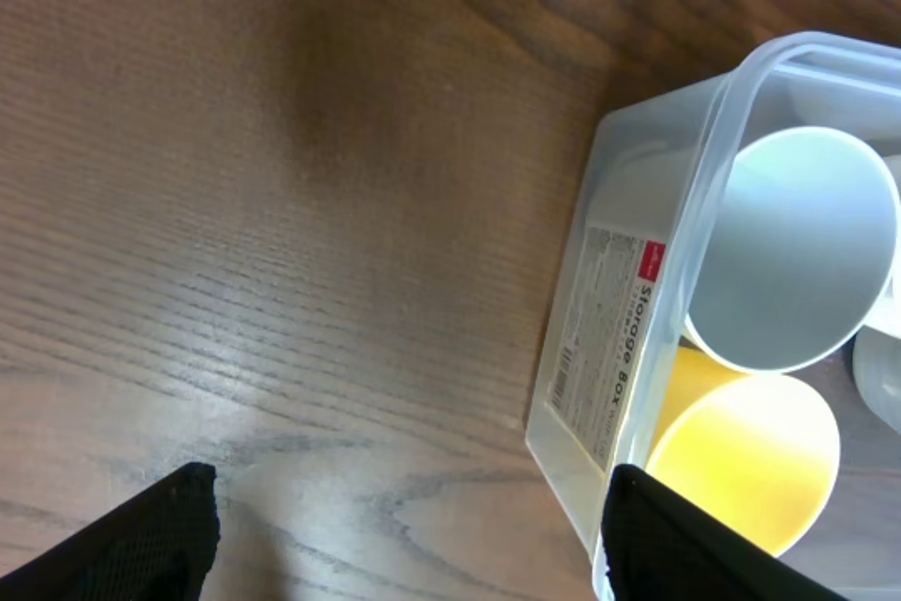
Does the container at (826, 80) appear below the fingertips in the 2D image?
nope
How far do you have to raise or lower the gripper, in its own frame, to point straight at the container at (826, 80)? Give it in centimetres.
up 6.1 centimeters
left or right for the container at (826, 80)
right
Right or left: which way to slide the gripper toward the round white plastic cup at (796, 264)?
right
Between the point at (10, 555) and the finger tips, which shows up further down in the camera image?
the point at (10, 555)
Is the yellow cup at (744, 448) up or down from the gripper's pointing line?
down
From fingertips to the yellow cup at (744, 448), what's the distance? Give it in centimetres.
17.0 centimeters
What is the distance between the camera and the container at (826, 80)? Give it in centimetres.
15.0 centimeters
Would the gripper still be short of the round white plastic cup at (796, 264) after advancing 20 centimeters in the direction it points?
nope
